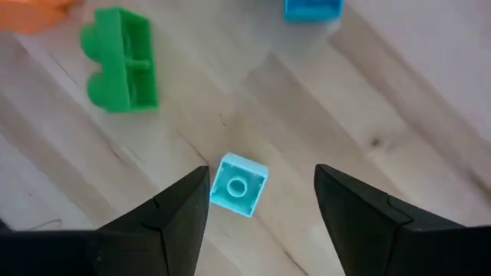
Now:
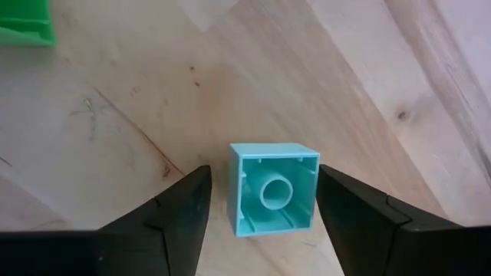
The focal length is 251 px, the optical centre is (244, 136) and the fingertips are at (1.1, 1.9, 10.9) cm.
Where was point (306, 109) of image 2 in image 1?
[293, 137]
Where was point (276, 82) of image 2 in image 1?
[271, 121]
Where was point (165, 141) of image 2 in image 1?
[207, 154]
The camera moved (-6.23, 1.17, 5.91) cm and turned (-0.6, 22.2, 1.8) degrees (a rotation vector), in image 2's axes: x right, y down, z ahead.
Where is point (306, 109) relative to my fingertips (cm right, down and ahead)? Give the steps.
Same point in image 1: (293, 137)
Lens distortion: small
Corrected for the turn = (293, 137) rotated by (0.6, -22.2, -1.8) degrees = (194, 134)
Disparity in x = 194 - 306 = -112 px
Pixels from centre = 194 - 244 = -50 px
Depth = (focal length · move right - pixels from centre · move ahead) / disparity = (251 · (-6.23) - (-50) · 5.91) / (-112) = (-1563.73 - (-295.5)) / (-112) = -1268.23 / (-112) = 11.3 cm
Right of the camera = (x - centre x) · depth / focal length = (306 - 244) · 11.3 / 251 = 2.8 cm
Down from the camera = (y - centre y) · depth / focal length = (109 - 136) · 11.3 / 251 = -1.2 cm
Offset = (right, down, depth) - fingertips = (2.8, -1.2, 11.3) - (1.1, 1.9, 10.9) = (1.7, -3.1, 0.4) cm
Is that point where the fingertips would close? no
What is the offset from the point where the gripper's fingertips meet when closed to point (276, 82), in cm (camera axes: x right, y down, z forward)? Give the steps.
Same point in image 1: (271, 121)
Lens distortion: small
Corrected for the turn = (271, 121) rotated by (0.6, -22.2, -1.8) degrees = (171, 118)
Disparity in x = 171 - 276 = -105 px
Pixels from centre = 171 - 244 = -73 px
Depth = (focal length · move right - pixels from centre · move ahead) / disparity = (251 · (-6.23) - (-73) · 5.91) / (-105) = (-1563.73 - (-431.43)) / (-105) = -1132.3 / (-105) = 10.8 cm
Right of the camera = (x - centre x) · depth / focal length = (276 - 244) · 10.8 / 251 = 1.4 cm
Down from the camera = (y - centre y) · depth / focal length = (82 - 136) · 10.8 / 251 = -2.3 cm
Offset = (right, down, depth) - fingertips = (1.4, -2.3, 10.8) - (1.1, 1.9, 10.9) = (0.3, -4.2, -0.1) cm
Is that point where the fingertips would close? no
